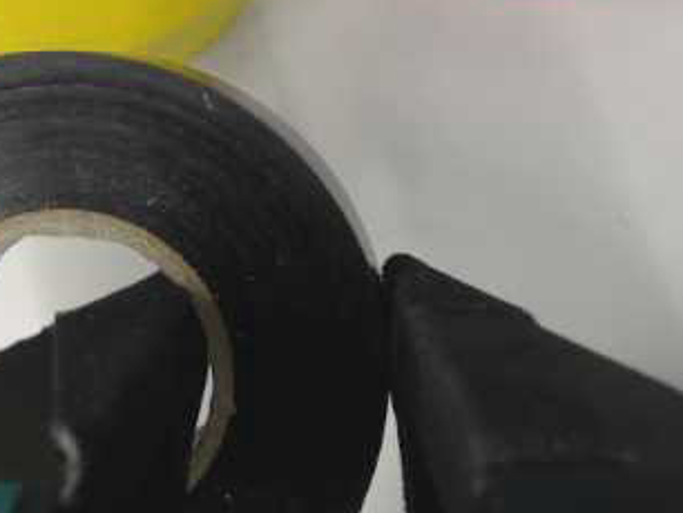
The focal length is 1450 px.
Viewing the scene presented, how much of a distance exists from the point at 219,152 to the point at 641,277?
0.11 m

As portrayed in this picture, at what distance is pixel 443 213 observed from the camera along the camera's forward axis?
9.01 inches

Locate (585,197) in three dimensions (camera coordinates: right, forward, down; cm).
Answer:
(3.9, 23.2, -0.9)

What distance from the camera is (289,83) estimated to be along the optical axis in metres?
0.23

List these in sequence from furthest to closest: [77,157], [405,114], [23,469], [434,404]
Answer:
[405,114]
[77,157]
[434,404]
[23,469]

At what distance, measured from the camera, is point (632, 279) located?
230 mm

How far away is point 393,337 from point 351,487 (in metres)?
0.02

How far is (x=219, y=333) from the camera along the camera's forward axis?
0.14m

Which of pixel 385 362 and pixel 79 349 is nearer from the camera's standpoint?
pixel 79 349

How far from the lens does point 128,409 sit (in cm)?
11.0

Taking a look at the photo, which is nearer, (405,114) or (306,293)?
(306,293)

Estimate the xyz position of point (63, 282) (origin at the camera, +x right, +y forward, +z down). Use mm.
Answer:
(-42, 219, 4)

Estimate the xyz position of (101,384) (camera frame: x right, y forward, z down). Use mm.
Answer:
(-18, 109, 10)

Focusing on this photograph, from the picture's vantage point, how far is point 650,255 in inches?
9.10

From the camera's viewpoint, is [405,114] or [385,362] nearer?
[385,362]

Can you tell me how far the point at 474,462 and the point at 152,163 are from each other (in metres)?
0.05

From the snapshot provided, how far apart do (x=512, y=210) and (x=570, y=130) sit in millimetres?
17

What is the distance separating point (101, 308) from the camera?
13.1 cm

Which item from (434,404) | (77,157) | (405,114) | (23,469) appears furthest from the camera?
(405,114)

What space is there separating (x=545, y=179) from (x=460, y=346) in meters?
0.12

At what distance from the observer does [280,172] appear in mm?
140

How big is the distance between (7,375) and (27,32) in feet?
0.35

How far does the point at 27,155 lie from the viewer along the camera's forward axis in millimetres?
138
